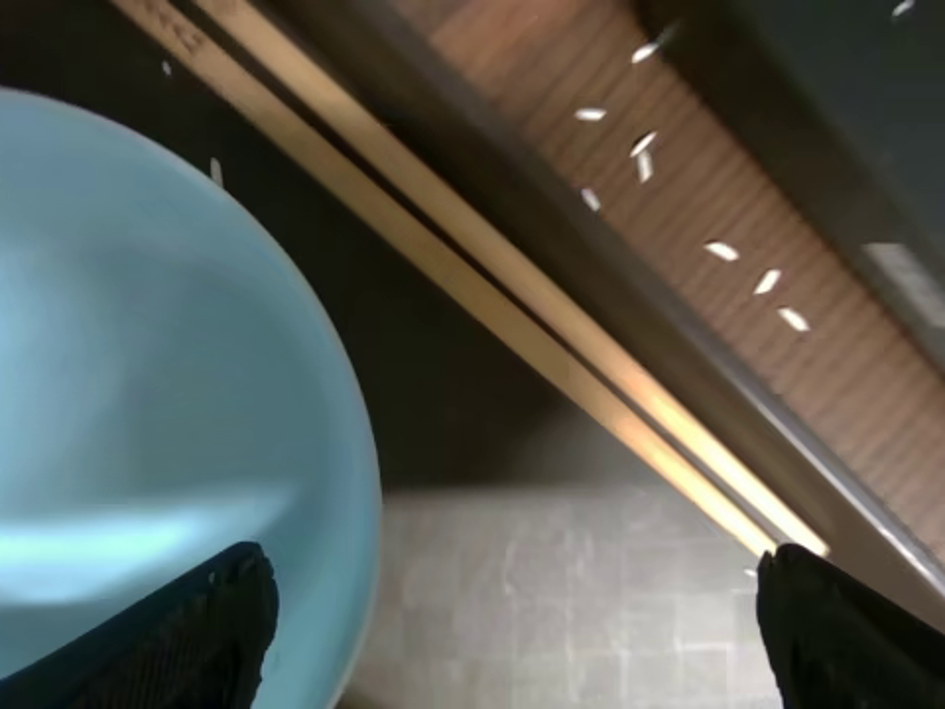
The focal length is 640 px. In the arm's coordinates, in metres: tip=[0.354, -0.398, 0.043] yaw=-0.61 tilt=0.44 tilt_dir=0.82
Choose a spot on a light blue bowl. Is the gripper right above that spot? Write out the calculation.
Light blue bowl: pixel (123, 426)
Spot straight below the gripper: (492, 505)
Gap right in the image ≈ -0.079 m
Gap up in the image ≈ 0.017 m
Image right, in the arm's axes = (cos(yaw), sin(yaw)) = (cos(-0.61), sin(-0.61)) = (0.820, -0.573)
Image up, in the arm's axes = (-sin(yaw), cos(yaw)) = (0.573, 0.820)
Move = gap right · image right + gap up · image up = -0.079 · (0.820, -0.573) + 0.017 · (0.573, 0.820) = (-0.055, 0.059) m
Goal = tip + move = (0.354, -0.398) + (-0.055, 0.059) = (0.299, -0.339) m
Distance to move = √((-0.055)² + 0.059²) = 0.081 m
Lined up (within 0.02 m)? 0.081 ≥ 0.02, so no
